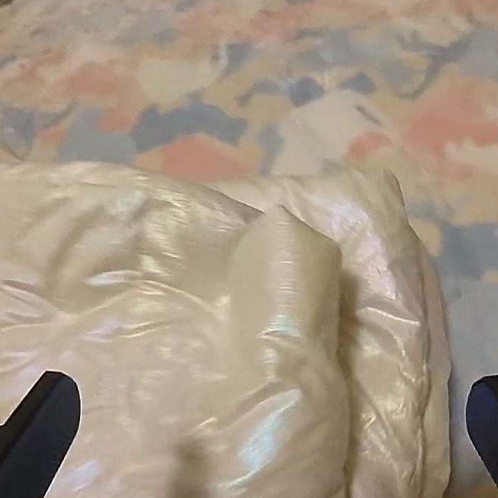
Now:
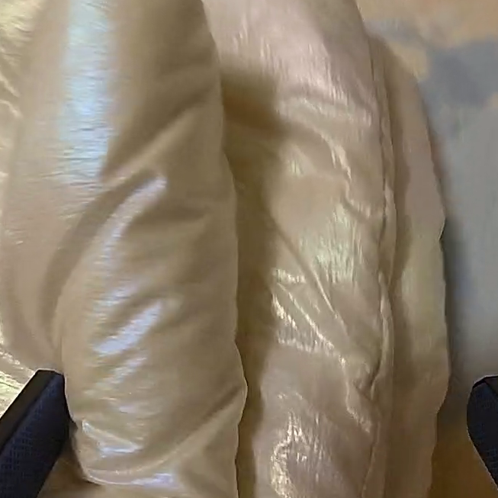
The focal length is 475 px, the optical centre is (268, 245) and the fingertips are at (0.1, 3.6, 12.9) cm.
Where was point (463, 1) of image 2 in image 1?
[470, 184]
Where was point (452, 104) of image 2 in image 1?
[456, 275]
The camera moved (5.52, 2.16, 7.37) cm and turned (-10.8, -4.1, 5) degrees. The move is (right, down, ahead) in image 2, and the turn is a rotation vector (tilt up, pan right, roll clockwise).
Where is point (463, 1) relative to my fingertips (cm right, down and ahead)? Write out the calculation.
In image 1: (470, 184)
Lens distortion: too large to triangulate
Estimated depth ≈ 23.8 cm
Right of the camera ≈ 11.6 cm
Down from the camera ≈ -14.5 cm
From the fingertips = (right, down, depth) - fingertips = (11.6, -14.5, 23.8) - (0.1, 3.6, 12.9) = (11.5, -18.1, 10.9) cm
If I closed now, would that point be between the fingertips? no
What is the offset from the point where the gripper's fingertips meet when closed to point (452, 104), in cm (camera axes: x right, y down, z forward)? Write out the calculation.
In image 1: (456, 275)
Lens distortion: too large to triangulate
Estimated depth ≈ 21.5 cm
Right of the camera ≈ 9.1 cm
Down from the camera ≈ -7.0 cm
From the fingertips = (right, down, depth) - fingertips = (9.1, -7.0, 21.5) - (0.1, 3.6, 12.9) = (9.0, -10.6, 8.6) cm
If I closed now, would that point be between the fingertips? no
